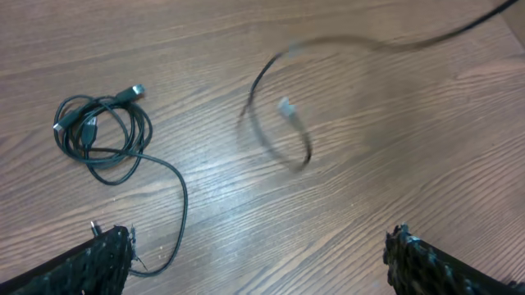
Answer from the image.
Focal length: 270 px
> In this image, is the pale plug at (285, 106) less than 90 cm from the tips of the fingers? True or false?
true
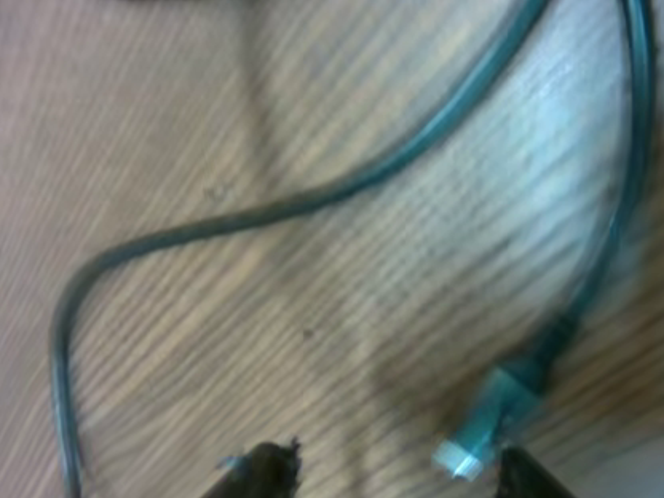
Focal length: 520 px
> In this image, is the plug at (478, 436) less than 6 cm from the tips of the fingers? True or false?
true
